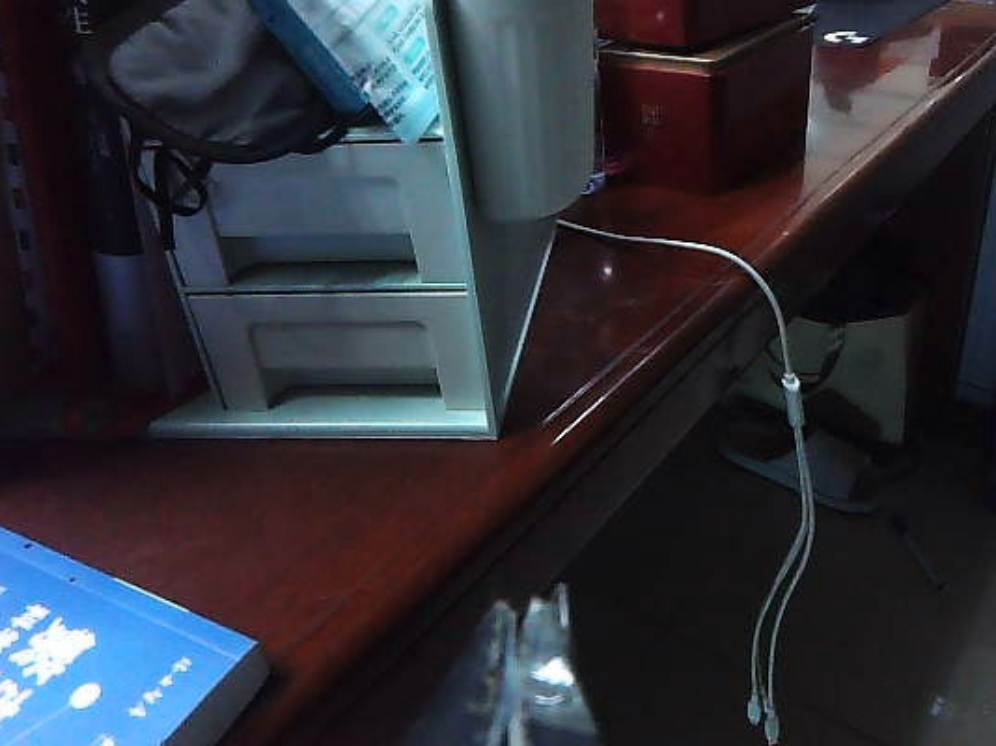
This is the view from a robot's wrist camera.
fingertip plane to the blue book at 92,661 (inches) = 3.7
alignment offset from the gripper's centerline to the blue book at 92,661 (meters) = 0.141 to the left and 0.142 down
